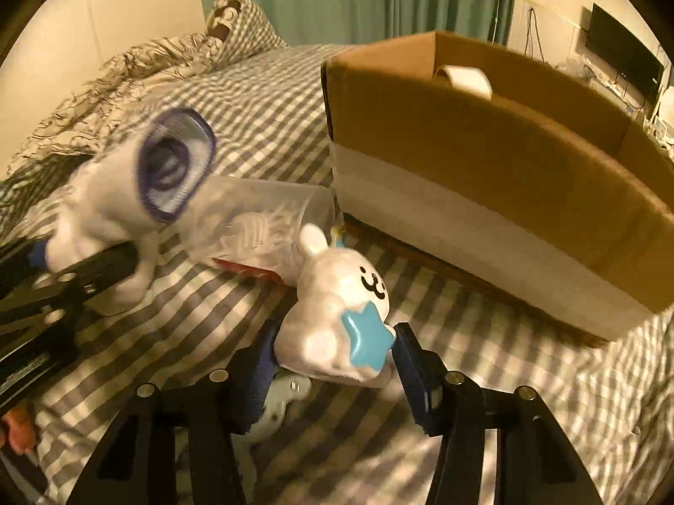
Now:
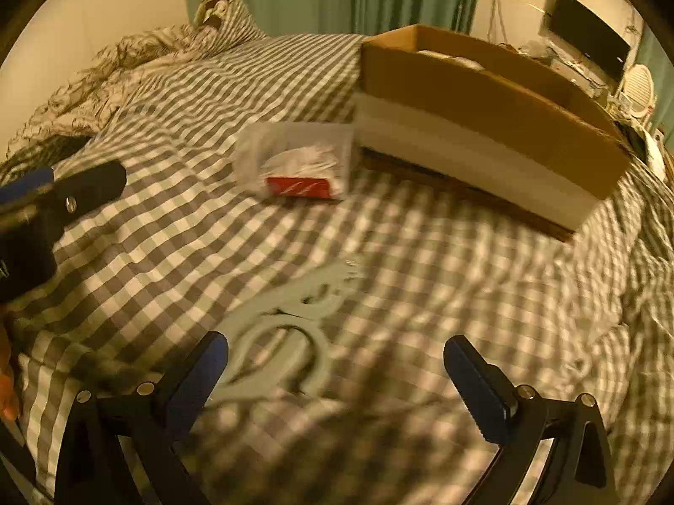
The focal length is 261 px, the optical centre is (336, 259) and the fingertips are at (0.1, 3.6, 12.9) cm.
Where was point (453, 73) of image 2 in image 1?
[455, 113]
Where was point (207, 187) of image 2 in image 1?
[164, 255]
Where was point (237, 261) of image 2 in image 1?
[182, 354]
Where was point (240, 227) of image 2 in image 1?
[188, 312]
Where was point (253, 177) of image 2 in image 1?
[202, 251]
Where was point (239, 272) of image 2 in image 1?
[181, 368]
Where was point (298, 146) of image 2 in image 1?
[260, 209]
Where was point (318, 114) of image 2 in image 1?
[308, 152]
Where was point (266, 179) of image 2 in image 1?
[212, 258]
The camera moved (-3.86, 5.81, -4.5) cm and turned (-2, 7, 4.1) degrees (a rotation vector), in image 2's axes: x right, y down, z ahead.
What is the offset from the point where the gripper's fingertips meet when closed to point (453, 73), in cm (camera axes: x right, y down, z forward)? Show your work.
In image 1: (455, 113)
Lens distortion: too large to triangulate
Depth: about 11.3 cm
Right of the camera: about 6.9 cm
Down from the camera: about -10.9 cm
Offset = (right, down, depth) - fingertips = (6.9, -10.9, 11.3) - (0.1, 3.6, 12.9) = (6.8, -14.5, -1.6) cm
Between the fingers? no
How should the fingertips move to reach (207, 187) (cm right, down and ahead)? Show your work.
In image 1: (164, 255)
Lens distortion: too large to triangulate
Depth: about 18.4 cm
Right of the camera: about -10.4 cm
Down from the camera: about -5.8 cm
Offset = (right, down, depth) - fingertips = (-10.4, -5.8, 18.4) - (0.1, 3.6, 12.9) = (-10.5, -9.4, 5.5) cm
Between the fingers? no
